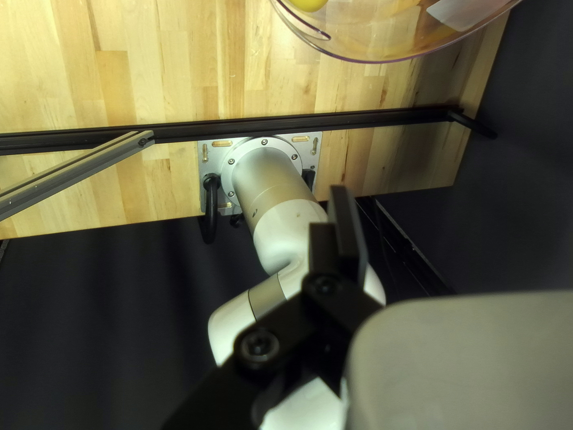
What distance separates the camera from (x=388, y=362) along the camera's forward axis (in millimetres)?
68

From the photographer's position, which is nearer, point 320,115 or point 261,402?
point 261,402

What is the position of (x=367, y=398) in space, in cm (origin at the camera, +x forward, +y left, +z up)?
(6.5, -1.2, -2.8)

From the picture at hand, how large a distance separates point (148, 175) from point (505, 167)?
1.828 feet

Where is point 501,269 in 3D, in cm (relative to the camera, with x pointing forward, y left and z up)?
(70.0, -35.7, -9.0)

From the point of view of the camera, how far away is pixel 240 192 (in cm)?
53.8

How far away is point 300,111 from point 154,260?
45.0 centimetres

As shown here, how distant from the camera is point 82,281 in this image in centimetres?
80.9

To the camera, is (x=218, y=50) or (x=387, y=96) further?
(x=387, y=96)

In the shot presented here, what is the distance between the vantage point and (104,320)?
2.427 feet

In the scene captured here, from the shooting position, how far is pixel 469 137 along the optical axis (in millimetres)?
734

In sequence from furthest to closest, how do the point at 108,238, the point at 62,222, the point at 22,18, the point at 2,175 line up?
the point at 108,238 > the point at 62,222 > the point at 2,175 > the point at 22,18

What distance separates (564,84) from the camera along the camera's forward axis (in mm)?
577

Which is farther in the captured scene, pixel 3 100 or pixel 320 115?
pixel 320 115

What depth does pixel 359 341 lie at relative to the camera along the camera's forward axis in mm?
74

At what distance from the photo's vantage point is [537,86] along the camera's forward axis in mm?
614

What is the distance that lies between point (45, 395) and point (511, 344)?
28.65 inches

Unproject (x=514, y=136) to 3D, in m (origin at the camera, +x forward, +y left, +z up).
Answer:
(0.662, -0.360, 0.124)

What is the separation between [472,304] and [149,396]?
659 millimetres

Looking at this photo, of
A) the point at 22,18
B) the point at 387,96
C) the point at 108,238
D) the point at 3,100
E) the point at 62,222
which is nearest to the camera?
the point at 22,18

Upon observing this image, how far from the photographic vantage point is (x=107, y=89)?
0.52 m

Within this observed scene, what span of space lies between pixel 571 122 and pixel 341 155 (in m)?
0.32

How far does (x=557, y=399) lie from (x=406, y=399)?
21 millimetres
